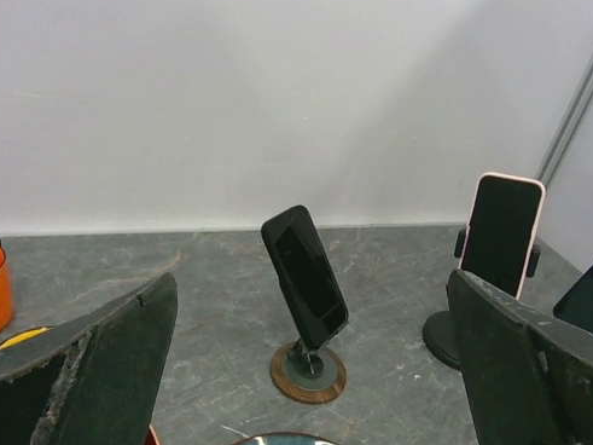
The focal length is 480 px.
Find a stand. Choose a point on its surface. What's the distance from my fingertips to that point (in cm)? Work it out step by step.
Where the fingertips would meet: pixel (311, 285), depth ≈ 14.9 cm
Stand: pixel (312, 377), depth ≈ 55.8 cm
Forward = object depth - fingertip depth = 55.8 - 14.9 = 40.9 cm
Right of the fingertips ≈ -0.4 cm
Down from the fingertips ≈ 16.0 cm
Total distance = √(forward² + right² + down²) = √(40.9² + (-0.4)² + 16.0²) = 43.9 cm
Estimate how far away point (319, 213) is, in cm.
90.0
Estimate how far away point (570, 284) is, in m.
0.89
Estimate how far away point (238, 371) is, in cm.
55.8
